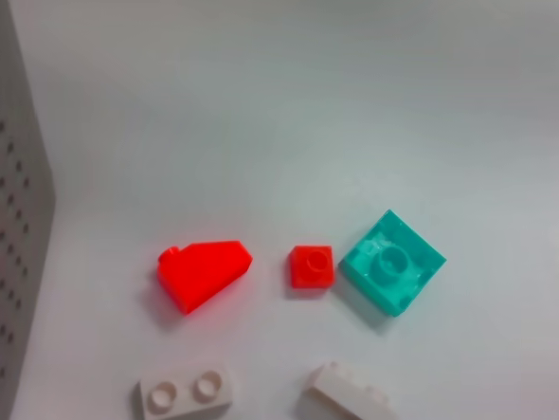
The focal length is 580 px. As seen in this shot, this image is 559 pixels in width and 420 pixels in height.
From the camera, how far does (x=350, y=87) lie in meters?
0.282

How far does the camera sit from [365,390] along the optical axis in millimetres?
220

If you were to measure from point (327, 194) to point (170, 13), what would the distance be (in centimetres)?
11.6

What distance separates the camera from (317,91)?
10.94 inches

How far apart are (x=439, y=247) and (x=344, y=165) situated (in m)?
0.056

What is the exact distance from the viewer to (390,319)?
0.786 feet

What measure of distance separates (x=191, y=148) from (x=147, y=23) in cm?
6.9

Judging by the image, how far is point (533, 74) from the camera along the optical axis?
1.015 feet

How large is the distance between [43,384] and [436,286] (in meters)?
0.160

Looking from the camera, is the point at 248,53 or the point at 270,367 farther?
the point at 248,53

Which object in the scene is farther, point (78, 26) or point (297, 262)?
point (78, 26)

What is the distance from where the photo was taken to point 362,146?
271 mm

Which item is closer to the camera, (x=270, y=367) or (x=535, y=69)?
(x=270, y=367)

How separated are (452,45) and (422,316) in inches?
5.82

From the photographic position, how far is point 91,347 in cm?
21.2

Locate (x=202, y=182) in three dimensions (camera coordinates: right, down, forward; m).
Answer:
(-0.033, -0.012, 0.247)

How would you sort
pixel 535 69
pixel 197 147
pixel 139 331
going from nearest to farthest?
pixel 139 331, pixel 197 147, pixel 535 69

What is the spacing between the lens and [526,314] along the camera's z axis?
9.95 inches

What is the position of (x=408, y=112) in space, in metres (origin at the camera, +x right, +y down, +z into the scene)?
(0.063, -0.048, 0.284)

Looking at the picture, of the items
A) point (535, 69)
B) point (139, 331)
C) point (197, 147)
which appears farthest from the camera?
point (535, 69)

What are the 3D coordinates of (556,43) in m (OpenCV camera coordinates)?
(0.151, -0.091, 0.322)

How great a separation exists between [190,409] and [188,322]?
3.4cm

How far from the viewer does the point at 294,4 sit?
0.972ft
